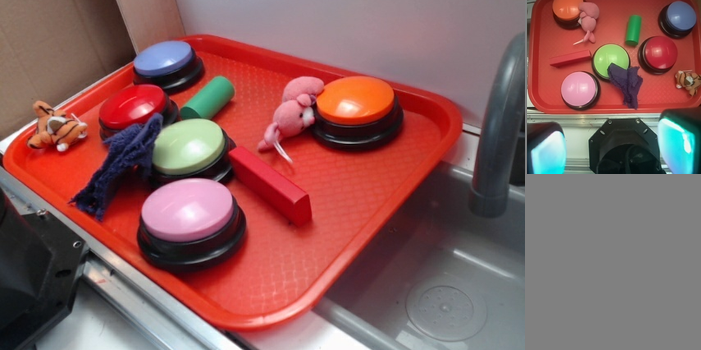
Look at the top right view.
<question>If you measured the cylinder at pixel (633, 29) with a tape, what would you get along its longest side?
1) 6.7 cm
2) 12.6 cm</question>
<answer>1</answer>
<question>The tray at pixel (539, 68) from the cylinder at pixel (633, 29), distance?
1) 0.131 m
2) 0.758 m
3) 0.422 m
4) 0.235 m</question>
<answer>4</answer>
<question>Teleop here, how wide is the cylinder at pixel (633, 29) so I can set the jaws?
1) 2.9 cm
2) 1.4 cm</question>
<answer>1</answer>
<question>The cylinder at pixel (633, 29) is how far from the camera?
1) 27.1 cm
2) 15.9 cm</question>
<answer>1</answer>
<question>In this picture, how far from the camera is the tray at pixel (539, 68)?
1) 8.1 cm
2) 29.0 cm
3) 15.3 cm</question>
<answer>2</answer>
